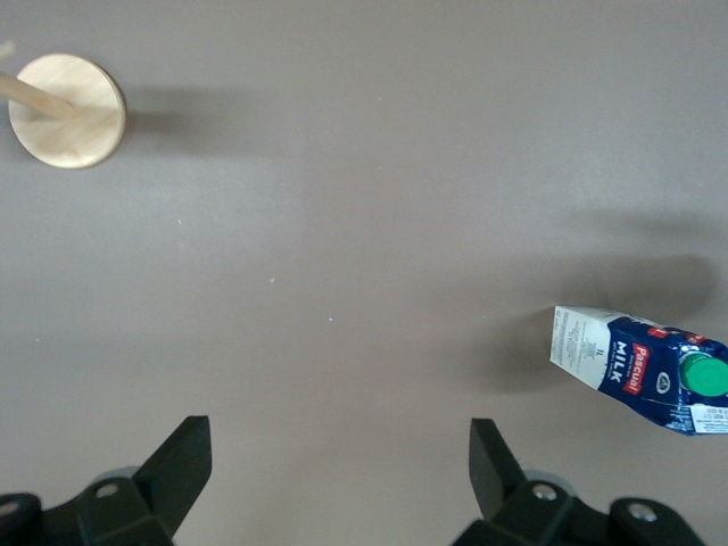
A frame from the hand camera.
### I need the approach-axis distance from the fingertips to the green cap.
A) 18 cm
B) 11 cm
A

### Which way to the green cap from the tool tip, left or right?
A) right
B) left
A

